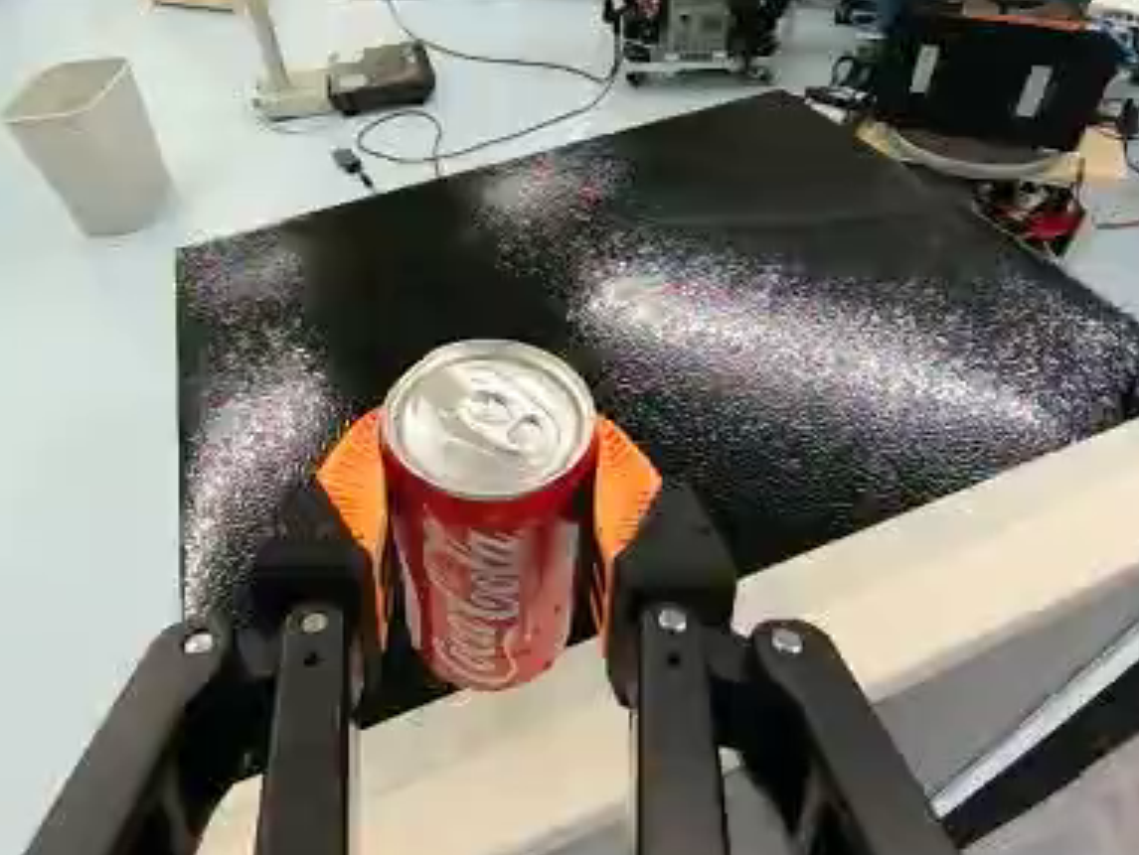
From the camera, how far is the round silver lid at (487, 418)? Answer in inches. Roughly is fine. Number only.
8
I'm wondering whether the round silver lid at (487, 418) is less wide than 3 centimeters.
nope
